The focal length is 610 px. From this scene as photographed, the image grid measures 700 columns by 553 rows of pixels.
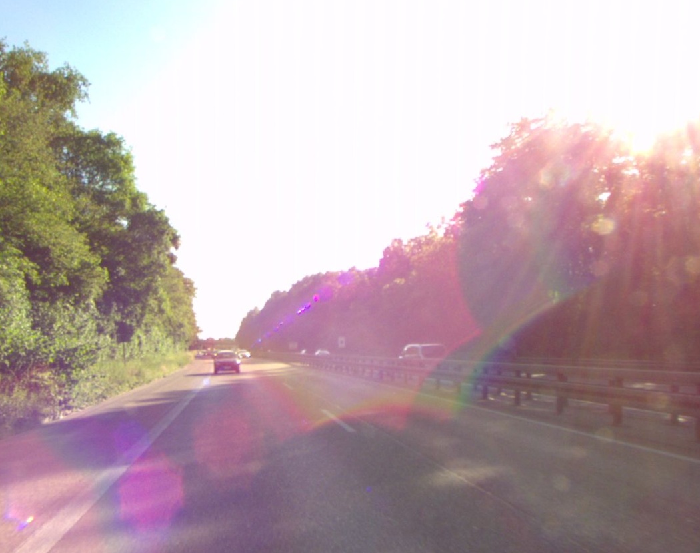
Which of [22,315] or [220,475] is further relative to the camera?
[22,315]

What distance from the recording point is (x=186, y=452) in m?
9.31

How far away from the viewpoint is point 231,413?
1485 cm

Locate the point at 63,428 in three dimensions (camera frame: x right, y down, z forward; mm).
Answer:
(-6896, 3405, 12426)

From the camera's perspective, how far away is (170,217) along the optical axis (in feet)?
132

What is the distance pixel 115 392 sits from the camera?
20985 millimetres

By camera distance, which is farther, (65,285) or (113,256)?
(113,256)

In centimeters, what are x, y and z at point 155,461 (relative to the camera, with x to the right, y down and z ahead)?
(-325, 282, 861)

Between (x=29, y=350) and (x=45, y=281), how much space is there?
435 inches

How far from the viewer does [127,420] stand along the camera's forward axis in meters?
13.7

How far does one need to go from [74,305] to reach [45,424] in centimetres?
1963

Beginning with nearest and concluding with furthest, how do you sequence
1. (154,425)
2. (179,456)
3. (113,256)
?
1. (179,456)
2. (154,425)
3. (113,256)

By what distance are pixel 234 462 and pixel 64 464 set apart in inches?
105

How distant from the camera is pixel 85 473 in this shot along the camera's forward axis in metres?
7.69

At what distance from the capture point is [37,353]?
14.5 meters

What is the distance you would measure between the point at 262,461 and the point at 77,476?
104 inches

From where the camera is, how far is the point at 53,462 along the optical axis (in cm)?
838

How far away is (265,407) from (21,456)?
846 centimetres

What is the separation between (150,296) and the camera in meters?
38.1

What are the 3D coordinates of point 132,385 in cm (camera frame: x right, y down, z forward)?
(-1011, 463, 2434)

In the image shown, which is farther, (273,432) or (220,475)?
(273,432)

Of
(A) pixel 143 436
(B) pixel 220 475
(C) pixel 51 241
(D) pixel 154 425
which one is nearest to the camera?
(B) pixel 220 475

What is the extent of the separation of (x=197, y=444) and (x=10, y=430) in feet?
14.3
